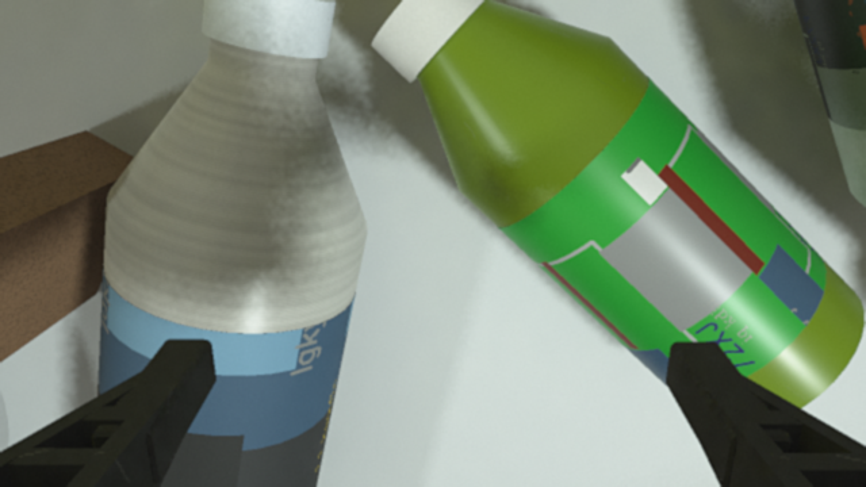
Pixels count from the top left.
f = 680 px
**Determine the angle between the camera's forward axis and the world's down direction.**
21 degrees

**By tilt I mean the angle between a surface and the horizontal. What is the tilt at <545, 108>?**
29 degrees

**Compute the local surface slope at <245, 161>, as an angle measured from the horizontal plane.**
32 degrees

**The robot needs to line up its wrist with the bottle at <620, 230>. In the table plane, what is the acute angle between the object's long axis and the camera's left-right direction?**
43 degrees

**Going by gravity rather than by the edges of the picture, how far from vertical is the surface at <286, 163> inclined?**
42 degrees

